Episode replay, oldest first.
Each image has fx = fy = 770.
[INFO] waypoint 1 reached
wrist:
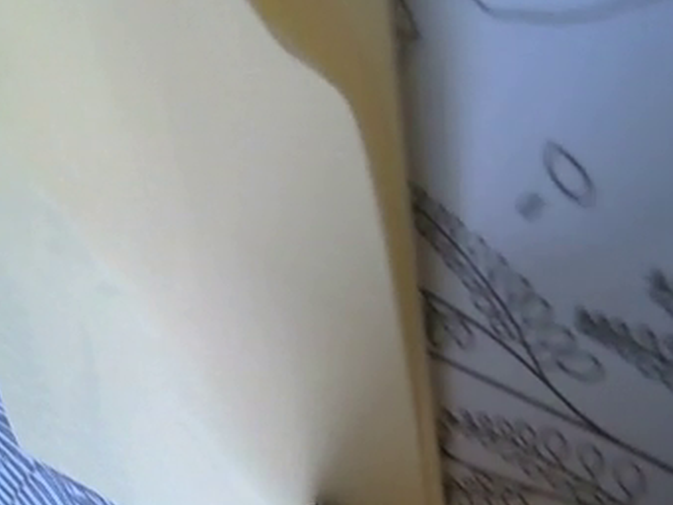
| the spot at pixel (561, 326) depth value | 2.4 inches. |
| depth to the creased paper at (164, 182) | 3.2 inches. |
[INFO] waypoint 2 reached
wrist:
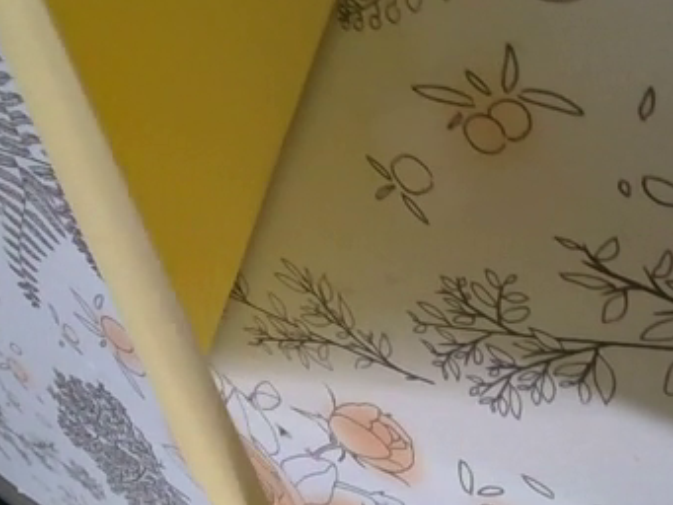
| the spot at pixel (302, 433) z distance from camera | 6.0 inches. |
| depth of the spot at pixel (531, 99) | 3.3 inches. |
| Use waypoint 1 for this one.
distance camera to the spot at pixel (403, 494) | 3.1 inches. |
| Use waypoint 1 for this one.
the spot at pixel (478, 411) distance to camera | 2.8 inches. |
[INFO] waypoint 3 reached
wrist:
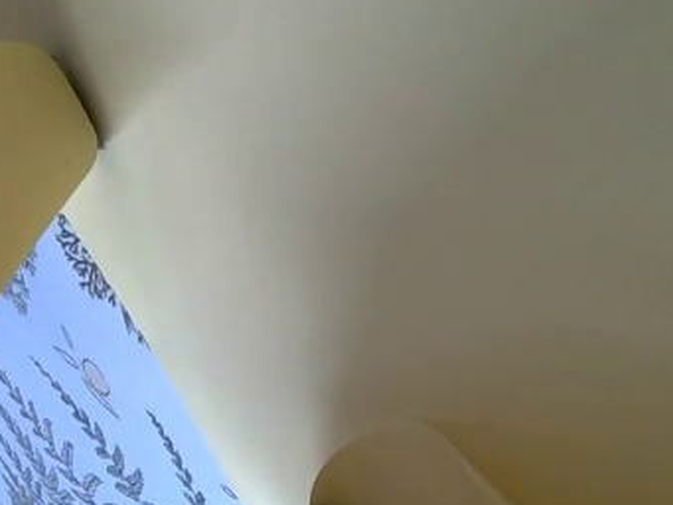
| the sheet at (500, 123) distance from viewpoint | 2.1 inches. |
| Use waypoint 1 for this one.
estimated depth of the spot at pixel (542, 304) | 2.4 inches. |
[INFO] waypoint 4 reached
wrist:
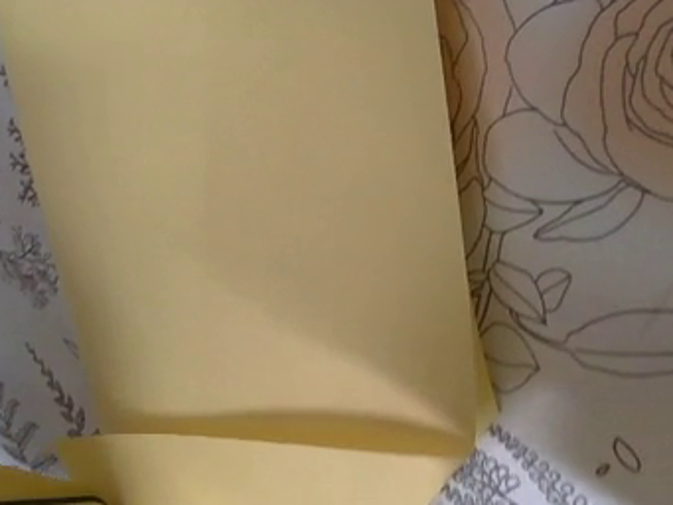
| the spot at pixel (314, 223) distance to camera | 4.5 inches. |
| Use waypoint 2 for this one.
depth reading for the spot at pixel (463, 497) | 5.1 inches. |
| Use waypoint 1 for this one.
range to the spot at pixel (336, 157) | 2.6 inches. |
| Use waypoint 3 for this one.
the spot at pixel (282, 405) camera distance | 3.6 inches. |
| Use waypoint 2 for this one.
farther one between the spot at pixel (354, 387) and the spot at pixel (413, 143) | The spot at pixel (354, 387). |
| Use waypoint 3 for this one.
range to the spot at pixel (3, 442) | 8.0 inches. |
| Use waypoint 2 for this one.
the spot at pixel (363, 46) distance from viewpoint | 3.6 inches. |
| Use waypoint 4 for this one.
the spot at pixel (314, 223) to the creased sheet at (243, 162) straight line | 0.6 inches. |
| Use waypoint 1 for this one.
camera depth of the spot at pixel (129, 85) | 3.1 inches. |
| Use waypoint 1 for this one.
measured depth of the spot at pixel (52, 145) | 3.6 inches. |
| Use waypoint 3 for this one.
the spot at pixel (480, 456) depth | 2.7 inches. |
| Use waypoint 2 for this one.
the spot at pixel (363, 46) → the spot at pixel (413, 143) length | 0.5 inches. |
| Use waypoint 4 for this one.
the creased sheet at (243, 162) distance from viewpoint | 4.7 inches. |
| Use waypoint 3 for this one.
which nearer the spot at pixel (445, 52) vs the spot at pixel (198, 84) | The spot at pixel (445, 52). |
